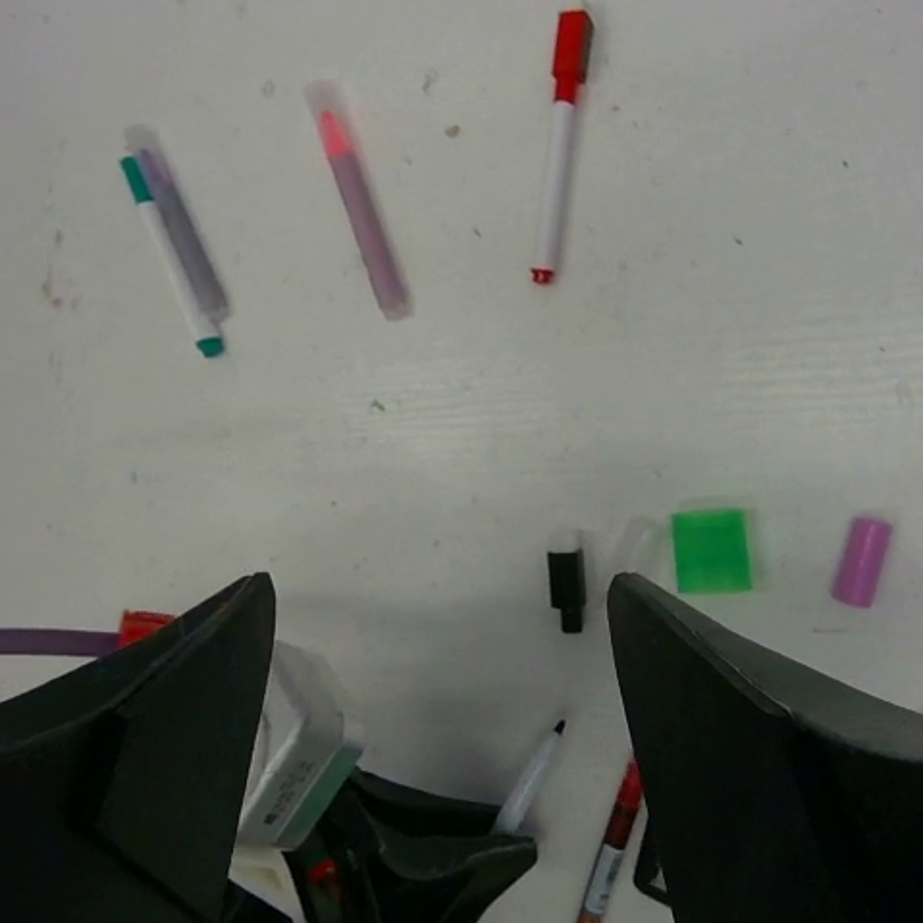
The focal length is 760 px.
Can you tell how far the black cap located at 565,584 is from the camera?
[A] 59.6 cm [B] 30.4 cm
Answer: [B]
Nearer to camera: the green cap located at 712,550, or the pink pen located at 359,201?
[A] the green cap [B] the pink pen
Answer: [A]
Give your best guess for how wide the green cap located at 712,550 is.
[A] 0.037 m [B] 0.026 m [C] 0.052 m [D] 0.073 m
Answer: [B]
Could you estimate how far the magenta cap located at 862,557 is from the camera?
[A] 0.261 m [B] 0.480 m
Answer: [A]
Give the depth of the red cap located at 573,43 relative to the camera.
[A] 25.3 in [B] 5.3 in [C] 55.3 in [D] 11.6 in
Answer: [D]
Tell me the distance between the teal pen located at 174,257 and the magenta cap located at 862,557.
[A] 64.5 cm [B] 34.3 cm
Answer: [B]
